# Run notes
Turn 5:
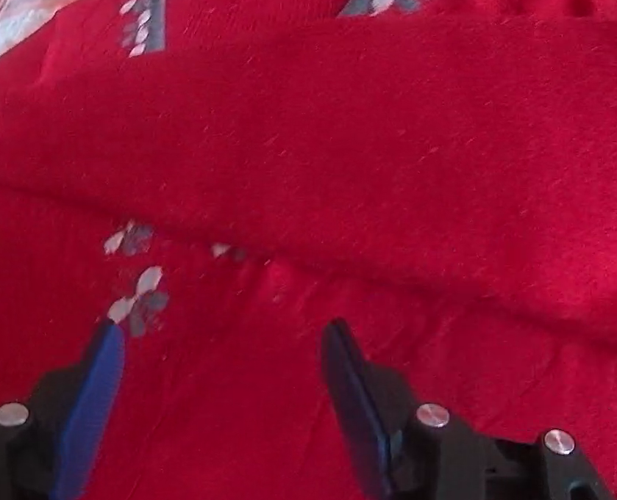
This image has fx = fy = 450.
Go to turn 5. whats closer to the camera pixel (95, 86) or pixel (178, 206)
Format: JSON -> {"estimate": "pixel (178, 206)"}
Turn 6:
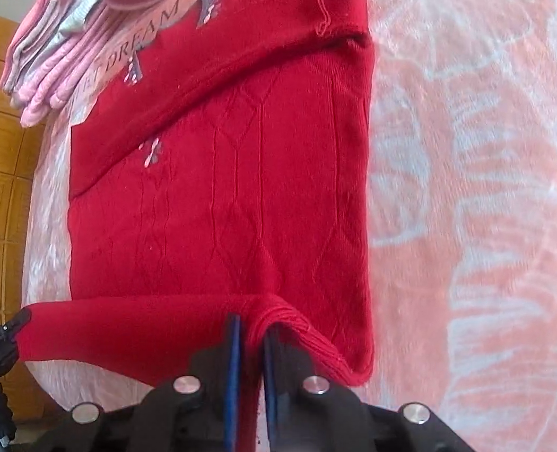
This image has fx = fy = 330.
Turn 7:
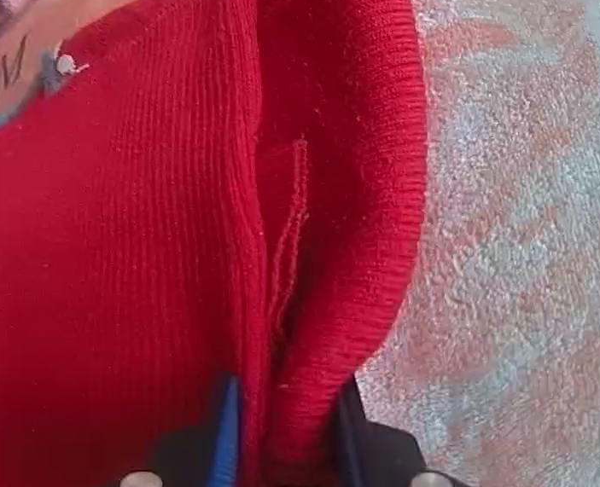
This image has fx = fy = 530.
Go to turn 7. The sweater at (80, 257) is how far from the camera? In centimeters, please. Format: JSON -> {"estimate_cm": 17.3}
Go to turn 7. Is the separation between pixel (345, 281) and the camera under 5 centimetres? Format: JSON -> {"estimate": false}
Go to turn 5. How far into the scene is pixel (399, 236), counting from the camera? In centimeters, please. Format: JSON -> {"estimate_cm": 14.6}
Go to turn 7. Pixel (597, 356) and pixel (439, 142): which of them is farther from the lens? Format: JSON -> {"estimate": "pixel (439, 142)"}
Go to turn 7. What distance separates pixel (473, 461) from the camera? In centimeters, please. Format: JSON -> {"estimate_cm": 10.8}
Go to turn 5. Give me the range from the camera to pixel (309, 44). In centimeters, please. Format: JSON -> {"estimate_cm": 17.8}
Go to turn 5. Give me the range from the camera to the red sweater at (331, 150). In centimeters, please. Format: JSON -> {"estimate_cm": 16.1}
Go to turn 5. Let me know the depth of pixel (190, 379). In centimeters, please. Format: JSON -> {"estimate_cm": 16.3}
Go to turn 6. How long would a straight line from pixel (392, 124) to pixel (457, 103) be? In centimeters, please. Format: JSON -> {"estimate_cm": 4.5}
